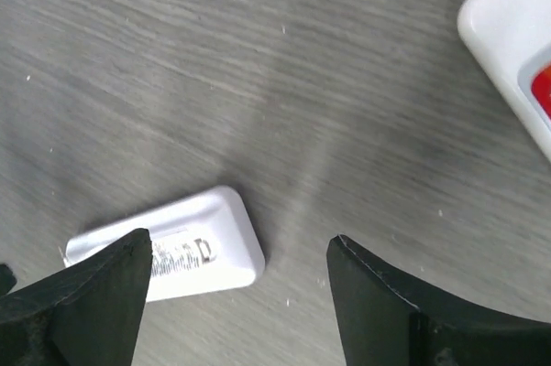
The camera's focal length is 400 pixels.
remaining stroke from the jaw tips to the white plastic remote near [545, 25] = 2.8 cm.
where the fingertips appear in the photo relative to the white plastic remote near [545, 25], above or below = Below.
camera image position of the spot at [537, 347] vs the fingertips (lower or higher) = Lower.
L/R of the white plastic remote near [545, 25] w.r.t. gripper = Right.
